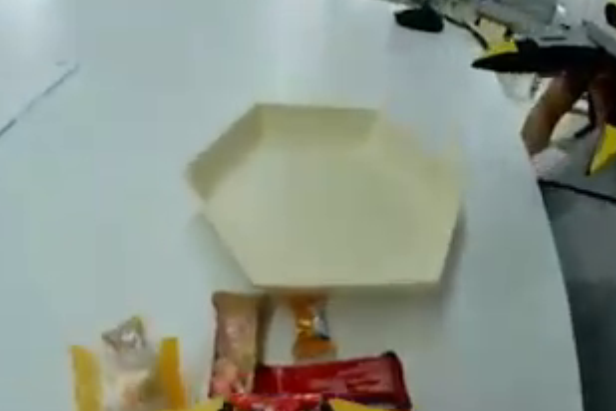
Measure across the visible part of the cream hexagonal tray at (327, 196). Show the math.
Physical size ≈ 20.7 cm
Opposite edges: (200, 196), (461, 196)
Apparent size = 461 - 200 = 261 px
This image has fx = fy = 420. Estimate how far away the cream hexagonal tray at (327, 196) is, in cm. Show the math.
Distance from the camera = focal length × physical size / apparent size = 420 × 20.7 / 261 = 33.3 cm
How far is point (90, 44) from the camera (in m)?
0.54
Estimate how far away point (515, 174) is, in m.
0.39
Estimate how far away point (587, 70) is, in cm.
30.4
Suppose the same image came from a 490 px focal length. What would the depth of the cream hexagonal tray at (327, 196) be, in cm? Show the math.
Distance from the camera = focal length × physical size / apparent size = 490 × 20.7 / 261 = 38.9 cm
